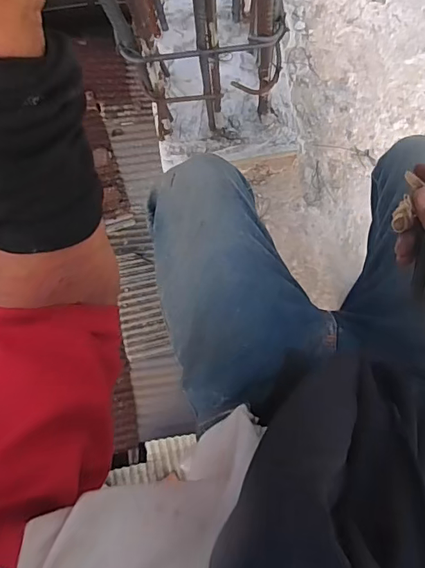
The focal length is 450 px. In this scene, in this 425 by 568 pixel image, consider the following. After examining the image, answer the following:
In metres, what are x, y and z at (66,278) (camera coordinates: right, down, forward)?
(-0.094, -0.006, 0.310)

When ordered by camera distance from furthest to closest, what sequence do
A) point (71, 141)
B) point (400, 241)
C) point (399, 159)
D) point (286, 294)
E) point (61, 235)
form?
point (286, 294), point (399, 159), point (400, 241), point (61, 235), point (71, 141)

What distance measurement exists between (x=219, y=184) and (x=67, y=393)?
1.121 ft

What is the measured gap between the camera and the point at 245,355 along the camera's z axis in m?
0.531

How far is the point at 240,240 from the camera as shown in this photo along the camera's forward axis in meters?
0.545

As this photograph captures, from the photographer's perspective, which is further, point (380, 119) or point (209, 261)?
point (380, 119)

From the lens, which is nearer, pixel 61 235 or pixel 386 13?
pixel 61 235

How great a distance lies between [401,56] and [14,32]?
781mm

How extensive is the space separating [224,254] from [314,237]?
1.009 ft

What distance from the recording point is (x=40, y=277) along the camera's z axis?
0.296 meters

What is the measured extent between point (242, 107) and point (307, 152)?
0.482ft

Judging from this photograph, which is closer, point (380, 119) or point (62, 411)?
point (62, 411)

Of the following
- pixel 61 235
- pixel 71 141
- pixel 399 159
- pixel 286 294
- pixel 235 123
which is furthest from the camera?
pixel 235 123

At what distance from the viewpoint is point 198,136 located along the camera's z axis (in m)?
0.737

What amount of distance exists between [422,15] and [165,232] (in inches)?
25.61

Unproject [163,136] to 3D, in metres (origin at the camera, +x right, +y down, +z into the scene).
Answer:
(-0.080, -0.244, 0.722)

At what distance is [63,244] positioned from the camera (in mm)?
291

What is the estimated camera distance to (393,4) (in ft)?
2.468

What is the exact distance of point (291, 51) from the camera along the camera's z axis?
0.763 meters

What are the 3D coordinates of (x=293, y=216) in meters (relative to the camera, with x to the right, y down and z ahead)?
(0.147, -0.123, 0.796)

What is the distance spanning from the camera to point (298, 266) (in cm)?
79.9

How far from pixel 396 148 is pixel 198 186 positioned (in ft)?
0.779

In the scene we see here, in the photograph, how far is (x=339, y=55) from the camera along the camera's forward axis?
76.6cm
